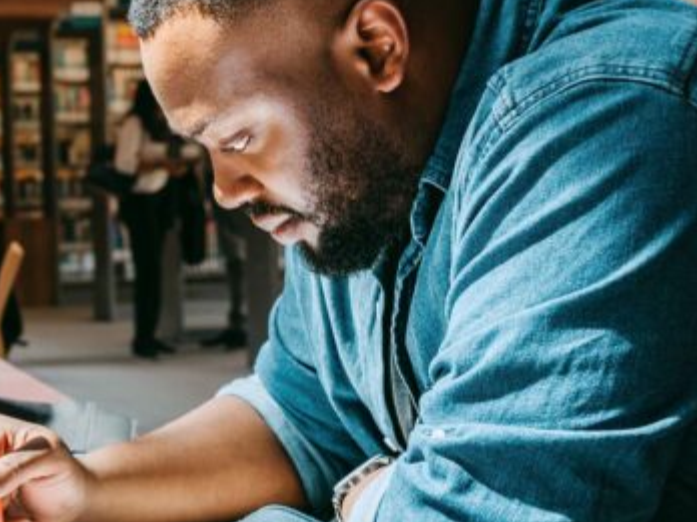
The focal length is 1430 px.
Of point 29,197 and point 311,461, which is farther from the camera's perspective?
point 29,197

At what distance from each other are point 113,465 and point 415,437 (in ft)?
1.55

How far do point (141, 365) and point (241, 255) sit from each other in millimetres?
1397

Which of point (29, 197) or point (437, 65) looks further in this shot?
point (29, 197)

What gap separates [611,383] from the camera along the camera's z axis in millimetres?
818

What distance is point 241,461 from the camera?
1398 mm

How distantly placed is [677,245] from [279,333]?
2.25ft

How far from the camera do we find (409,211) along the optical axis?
43.5 inches

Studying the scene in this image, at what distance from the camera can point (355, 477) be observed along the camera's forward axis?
4.02 ft

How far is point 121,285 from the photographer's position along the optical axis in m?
10.7

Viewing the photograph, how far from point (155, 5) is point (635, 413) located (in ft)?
1.57

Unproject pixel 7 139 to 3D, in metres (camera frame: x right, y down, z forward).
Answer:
(-2.74, -0.98, 11.29)

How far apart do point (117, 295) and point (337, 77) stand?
956cm

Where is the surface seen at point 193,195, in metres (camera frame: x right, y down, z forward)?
(-0.93, -0.39, 8.47)

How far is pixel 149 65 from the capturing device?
1.08m

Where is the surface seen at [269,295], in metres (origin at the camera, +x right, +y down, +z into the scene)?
(-0.37, 0.16, 6.73)

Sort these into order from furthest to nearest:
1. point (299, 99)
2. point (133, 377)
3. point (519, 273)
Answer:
point (133, 377)
point (299, 99)
point (519, 273)

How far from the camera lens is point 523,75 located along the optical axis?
0.93 meters

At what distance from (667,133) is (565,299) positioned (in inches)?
4.7

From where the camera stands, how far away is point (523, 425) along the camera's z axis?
832mm

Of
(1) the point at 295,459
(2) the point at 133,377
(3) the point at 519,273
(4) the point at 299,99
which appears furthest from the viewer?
(2) the point at 133,377

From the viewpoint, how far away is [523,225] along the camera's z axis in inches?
34.4

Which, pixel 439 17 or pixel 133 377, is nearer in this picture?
pixel 439 17
